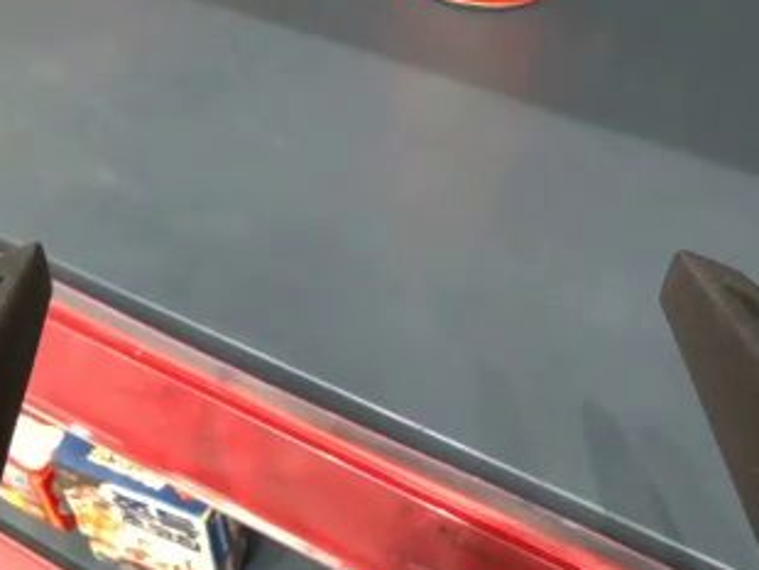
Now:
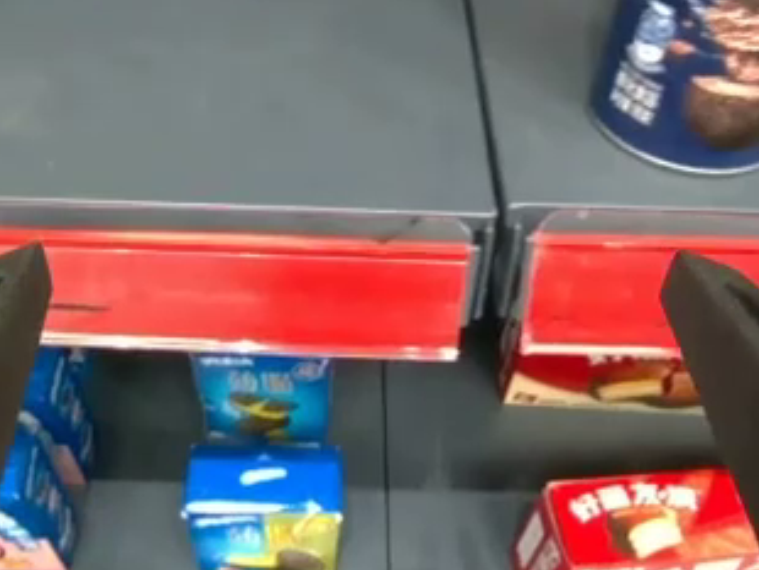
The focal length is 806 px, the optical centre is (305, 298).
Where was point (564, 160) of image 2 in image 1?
out of view
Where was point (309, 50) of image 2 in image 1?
out of view
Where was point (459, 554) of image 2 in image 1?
out of view
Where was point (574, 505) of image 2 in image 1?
out of view
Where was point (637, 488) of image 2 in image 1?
out of view
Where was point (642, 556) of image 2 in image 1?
out of view
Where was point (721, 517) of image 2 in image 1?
out of view
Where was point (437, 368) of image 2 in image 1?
out of view
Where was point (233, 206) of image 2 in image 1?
out of view
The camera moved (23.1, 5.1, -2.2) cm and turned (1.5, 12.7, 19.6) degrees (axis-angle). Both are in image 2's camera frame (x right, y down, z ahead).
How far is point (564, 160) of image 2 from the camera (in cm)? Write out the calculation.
In image 1: out of view, so can't triangulate
Estimated depth ≈ 27.1 cm
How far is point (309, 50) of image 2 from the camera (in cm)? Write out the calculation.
In image 1: out of view, so can't triangulate
Estimated depth ≈ 30.6 cm
